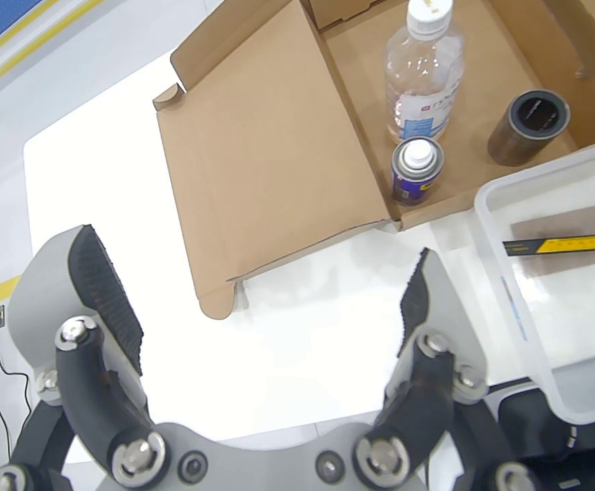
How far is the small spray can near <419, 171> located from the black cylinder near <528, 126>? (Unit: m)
0.134 metres.
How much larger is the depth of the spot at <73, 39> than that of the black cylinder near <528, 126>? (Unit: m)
1.458 metres.
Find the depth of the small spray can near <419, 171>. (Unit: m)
0.292 metres.
